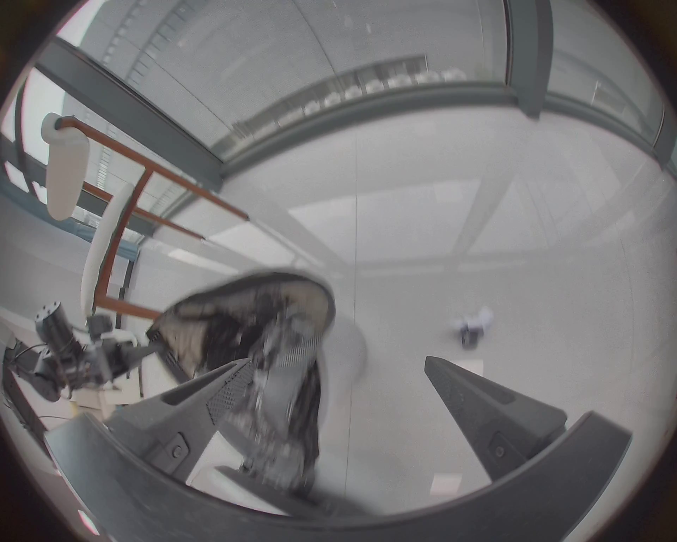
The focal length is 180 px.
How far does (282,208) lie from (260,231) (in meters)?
0.10

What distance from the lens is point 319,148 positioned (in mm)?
555

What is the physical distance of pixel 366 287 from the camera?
384mm

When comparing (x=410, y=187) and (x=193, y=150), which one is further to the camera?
(x=193, y=150)

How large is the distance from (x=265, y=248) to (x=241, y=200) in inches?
11.85

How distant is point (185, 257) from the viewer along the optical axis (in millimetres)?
754

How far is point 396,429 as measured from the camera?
0.29m

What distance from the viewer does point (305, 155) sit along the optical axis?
0.57 m

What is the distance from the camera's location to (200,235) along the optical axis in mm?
682

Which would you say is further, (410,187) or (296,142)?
(296,142)

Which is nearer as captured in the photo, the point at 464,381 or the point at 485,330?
the point at 464,381

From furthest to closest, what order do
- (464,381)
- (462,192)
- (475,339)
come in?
(462,192)
(475,339)
(464,381)

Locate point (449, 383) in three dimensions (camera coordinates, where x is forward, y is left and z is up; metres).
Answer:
(0.067, -0.051, -0.050)

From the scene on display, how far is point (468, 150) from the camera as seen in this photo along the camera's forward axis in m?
0.36

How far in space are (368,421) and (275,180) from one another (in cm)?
75.7

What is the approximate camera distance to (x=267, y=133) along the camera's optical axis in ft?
2.06

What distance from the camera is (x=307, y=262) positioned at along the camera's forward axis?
0.45m

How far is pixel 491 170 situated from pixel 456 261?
266 mm

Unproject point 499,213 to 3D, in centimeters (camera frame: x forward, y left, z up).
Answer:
(30.9, -35.4, 13.0)

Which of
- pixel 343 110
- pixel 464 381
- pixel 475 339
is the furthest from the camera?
pixel 343 110

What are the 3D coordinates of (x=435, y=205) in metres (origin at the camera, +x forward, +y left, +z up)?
(0.365, -0.219, 0.149)

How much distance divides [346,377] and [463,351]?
0.793ft

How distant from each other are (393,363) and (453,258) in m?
0.24
